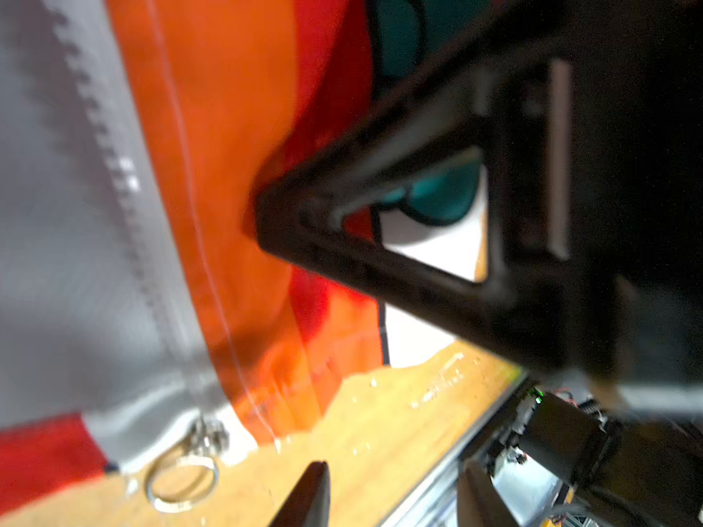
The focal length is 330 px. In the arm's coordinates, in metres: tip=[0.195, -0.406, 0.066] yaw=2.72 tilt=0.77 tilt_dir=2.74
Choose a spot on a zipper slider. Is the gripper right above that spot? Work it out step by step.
Zipper slider: pixel (211, 434)
Where the gripper would land: (308, 404)
Offset right in the image ~ -0.030 m
Offset up in the image ~ -0.001 m
Image right, in the arm's axes = (cos(yaw), sin(yaw)) = (cos(2.72), sin(2.72)) = (-0.912, 0.409)
Image up, in the arm's axes = (-sin(yaw), cos(yaw)) = (-0.409, -0.912)
Move = offset right * image right + offset up * image up = -0.030 * (-0.912, 0.409) + (-0.001) * (-0.409, -0.912) = (0.028, -0.011) m
Target = tip + move = (0.195, -0.406) + (0.028, -0.011) = (0.223, -0.417) m
Length of the move = sqrt(0.028**2 + (-0.011)**2) = 0.030 m
Lined up (within 0.02 m)? 0.030 >= 0.02, so no
